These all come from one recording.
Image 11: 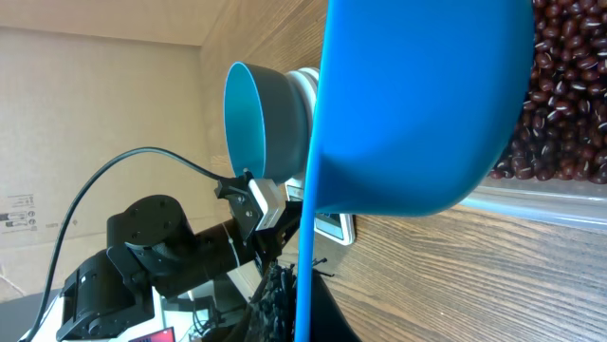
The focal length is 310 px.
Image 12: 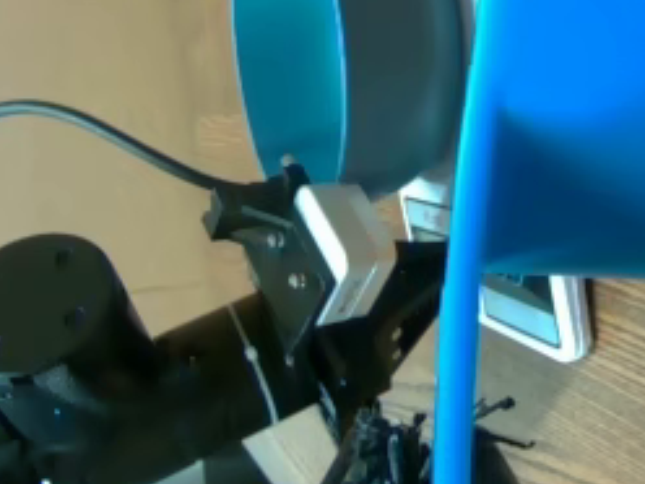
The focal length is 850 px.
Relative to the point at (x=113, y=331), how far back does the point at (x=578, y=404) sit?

8.1 centimetres.

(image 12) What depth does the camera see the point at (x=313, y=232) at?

31.0 centimetres.

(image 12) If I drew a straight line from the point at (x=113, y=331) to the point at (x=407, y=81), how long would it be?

13.9 centimetres.

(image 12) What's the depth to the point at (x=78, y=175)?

117.0 centimetres.

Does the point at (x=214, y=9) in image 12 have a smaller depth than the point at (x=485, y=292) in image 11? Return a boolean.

False

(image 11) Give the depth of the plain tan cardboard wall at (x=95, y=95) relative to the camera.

96.3 centimetres.

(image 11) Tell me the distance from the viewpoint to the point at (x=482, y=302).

23.5 centimetres.

